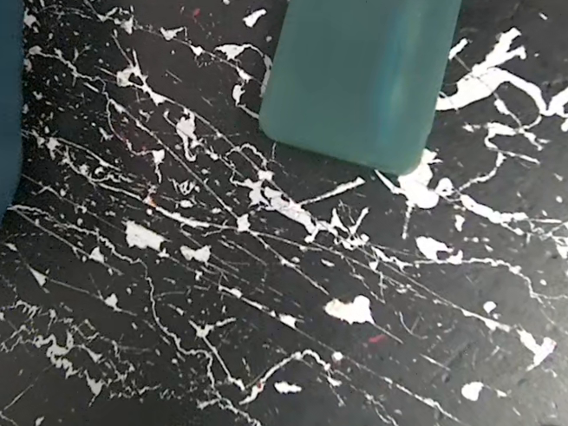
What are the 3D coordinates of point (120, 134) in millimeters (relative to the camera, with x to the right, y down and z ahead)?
(-82, -37, 281)

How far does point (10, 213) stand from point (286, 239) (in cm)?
14.2

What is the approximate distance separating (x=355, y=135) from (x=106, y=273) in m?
0.13

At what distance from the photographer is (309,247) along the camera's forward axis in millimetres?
261

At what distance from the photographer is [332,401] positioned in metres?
0.26

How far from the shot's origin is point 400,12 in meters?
0.23

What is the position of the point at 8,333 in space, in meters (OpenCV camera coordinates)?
(-0.135, 0.053, 0.285)

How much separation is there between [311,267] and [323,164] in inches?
1.68

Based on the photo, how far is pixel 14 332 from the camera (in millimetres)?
285

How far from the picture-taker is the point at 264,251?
0.27 meters

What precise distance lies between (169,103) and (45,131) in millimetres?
68

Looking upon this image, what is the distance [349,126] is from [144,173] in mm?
104

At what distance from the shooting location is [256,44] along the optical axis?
0.888 ft

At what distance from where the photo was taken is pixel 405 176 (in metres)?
0.26

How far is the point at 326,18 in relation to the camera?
0.24 meters

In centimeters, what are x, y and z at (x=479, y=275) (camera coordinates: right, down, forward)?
(7.9, 2.2, 24.8)

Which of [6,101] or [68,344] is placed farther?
[68,344]

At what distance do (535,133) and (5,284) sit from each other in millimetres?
253

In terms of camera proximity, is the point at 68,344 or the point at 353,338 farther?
the point at 68,344

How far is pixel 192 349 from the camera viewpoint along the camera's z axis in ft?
0.88
